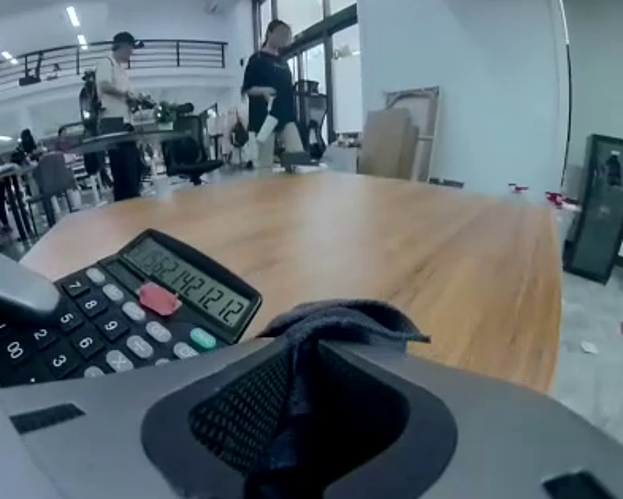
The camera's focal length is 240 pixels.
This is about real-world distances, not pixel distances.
direct distance the spot at (452, 228)–the spot at (216, 200)	0.551 m
which farther the spot at (303, 113) or the spot at (454, 224)	the spot at (303, 113)
depth margin the spot at (351, 10) over the spot at (216, 200)	1.981 m
the spot at (311, 228)–the spot at (303, 113) distance	2.273 m
the spot at (452, 228) distance from viewpoint	0.349 m
lens-to-spot at (311, 228) distance	0.378 m
3D dist the spot at (454, 224) to the spot at (433, 230)	0.057 m
distance camera to the spot at (433, 230)	0.346 m
